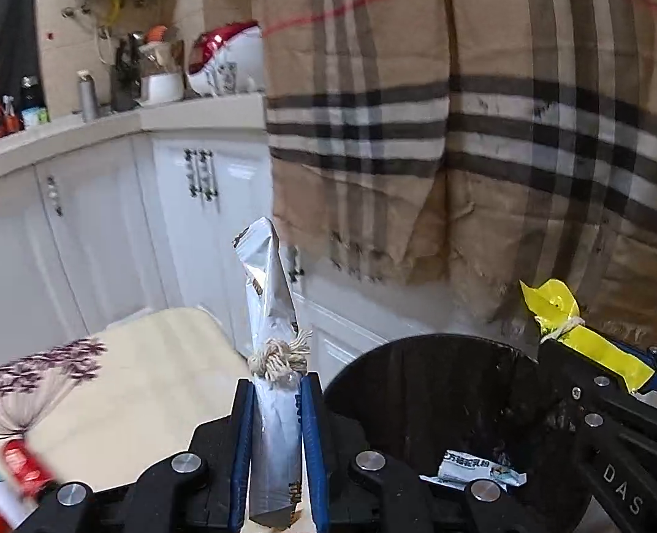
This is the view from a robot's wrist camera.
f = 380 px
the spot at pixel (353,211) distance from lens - 477 mm.
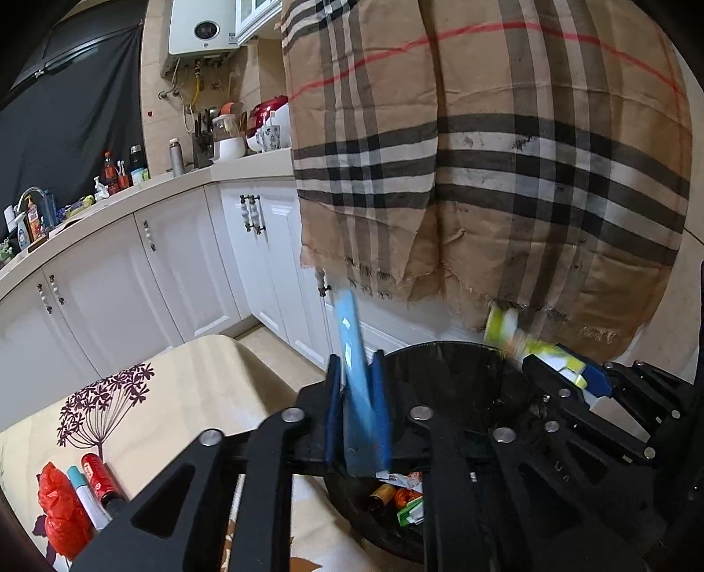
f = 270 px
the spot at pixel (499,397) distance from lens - 318 mm.
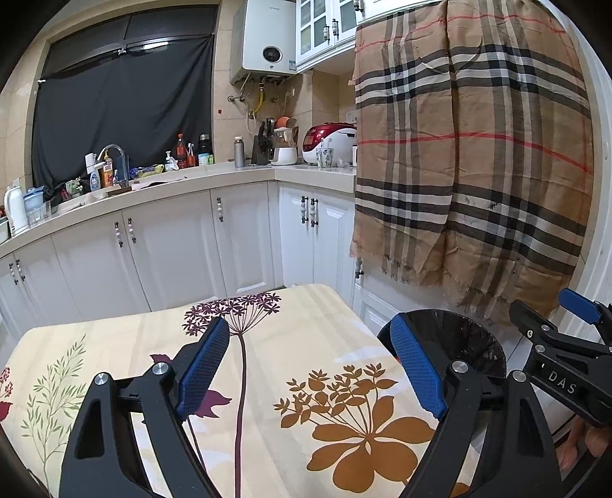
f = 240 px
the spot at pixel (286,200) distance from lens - 1116 mm.
